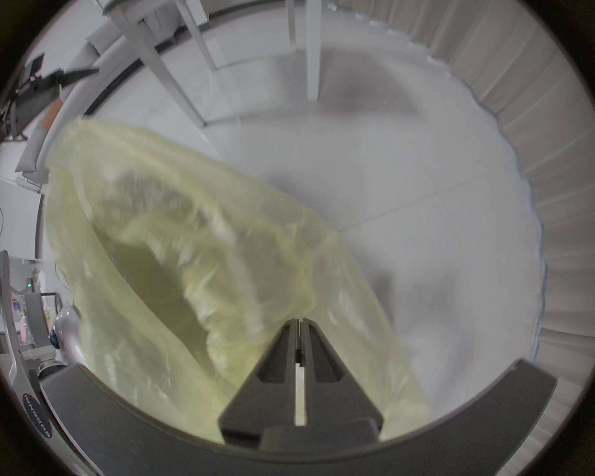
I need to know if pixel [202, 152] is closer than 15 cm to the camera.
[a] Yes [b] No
[b]
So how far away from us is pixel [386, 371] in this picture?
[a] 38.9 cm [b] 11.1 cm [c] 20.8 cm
[c]
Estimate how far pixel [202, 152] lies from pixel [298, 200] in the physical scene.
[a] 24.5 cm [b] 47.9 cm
[a]
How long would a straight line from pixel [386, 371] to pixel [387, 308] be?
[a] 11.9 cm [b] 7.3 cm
[a]
